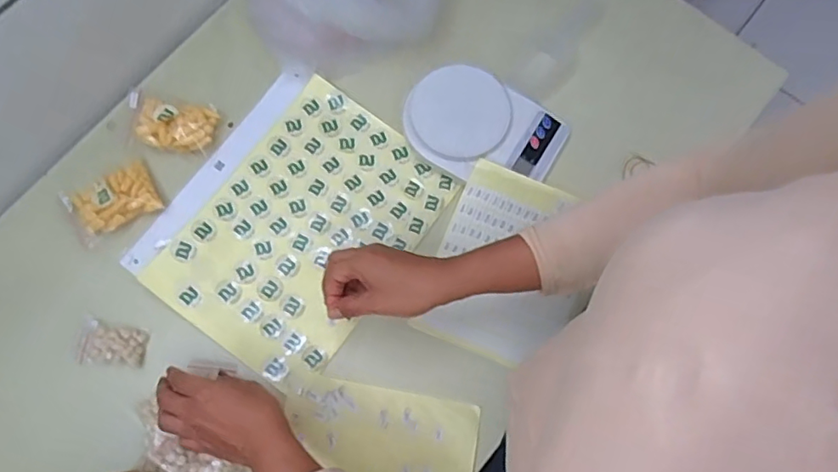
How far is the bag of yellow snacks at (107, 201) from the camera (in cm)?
63.7
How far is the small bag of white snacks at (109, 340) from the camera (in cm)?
61.4
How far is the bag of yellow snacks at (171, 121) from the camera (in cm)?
65.8
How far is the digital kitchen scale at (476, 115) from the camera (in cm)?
65.5
